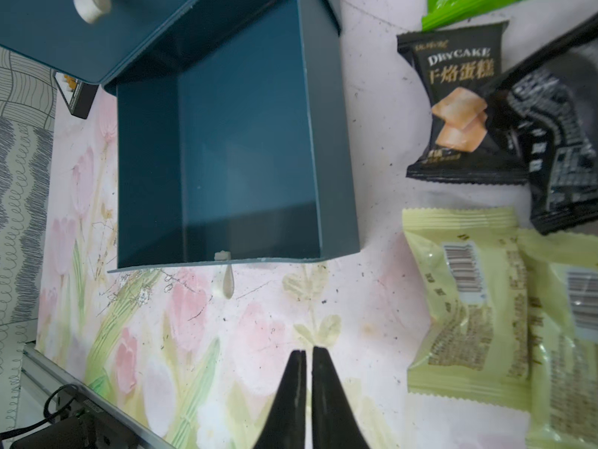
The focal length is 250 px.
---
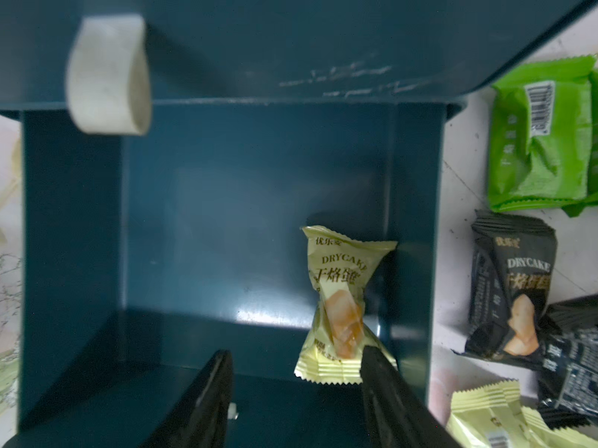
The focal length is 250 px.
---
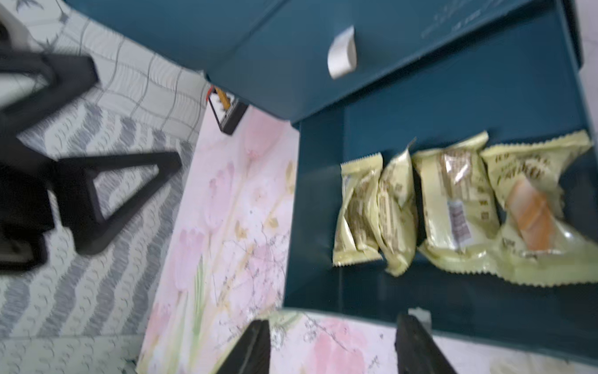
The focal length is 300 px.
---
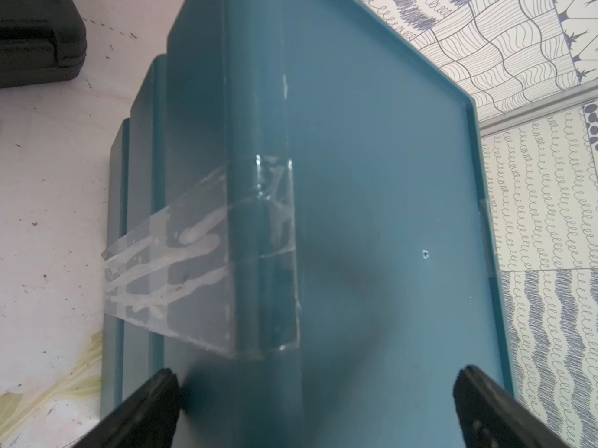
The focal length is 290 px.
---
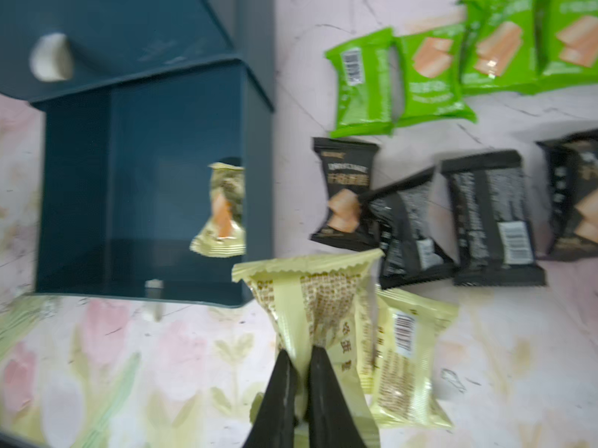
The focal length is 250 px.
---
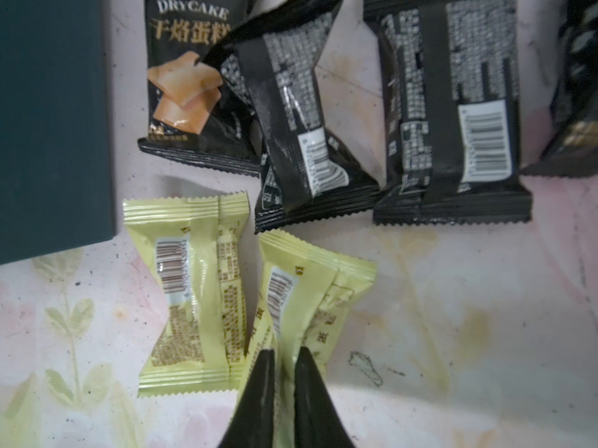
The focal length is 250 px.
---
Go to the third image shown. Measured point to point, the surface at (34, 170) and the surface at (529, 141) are 31 centimetres apart.
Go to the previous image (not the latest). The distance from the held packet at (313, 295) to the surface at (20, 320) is 38 centimetres.
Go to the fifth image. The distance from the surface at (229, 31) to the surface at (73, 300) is 30 centimetres.
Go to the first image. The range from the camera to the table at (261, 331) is 20 centimetres.
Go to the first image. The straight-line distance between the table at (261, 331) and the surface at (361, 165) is 14 centimetres.
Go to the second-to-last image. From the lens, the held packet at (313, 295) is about 9 centimetres away.
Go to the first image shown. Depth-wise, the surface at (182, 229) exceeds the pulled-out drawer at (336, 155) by 11 centimetres.
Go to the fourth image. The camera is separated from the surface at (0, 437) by 20 centimetres.
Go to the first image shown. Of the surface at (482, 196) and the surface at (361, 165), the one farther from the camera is the surface at (361, 165).
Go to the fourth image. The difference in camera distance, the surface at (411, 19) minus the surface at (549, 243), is -19 centimetres.
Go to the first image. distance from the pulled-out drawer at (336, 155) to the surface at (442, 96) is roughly 6 centimetres
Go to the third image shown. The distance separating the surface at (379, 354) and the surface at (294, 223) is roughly 11 centimetres.
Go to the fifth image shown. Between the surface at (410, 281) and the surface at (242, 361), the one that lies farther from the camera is the surface at (242, 361).
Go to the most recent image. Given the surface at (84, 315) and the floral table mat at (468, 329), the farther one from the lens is the surface at (84, 315).
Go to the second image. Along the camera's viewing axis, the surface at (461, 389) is 16 centimetres out.
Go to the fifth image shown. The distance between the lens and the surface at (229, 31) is 14 centimetres.
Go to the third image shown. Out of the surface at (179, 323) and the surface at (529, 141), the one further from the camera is the surface at (179, 323).
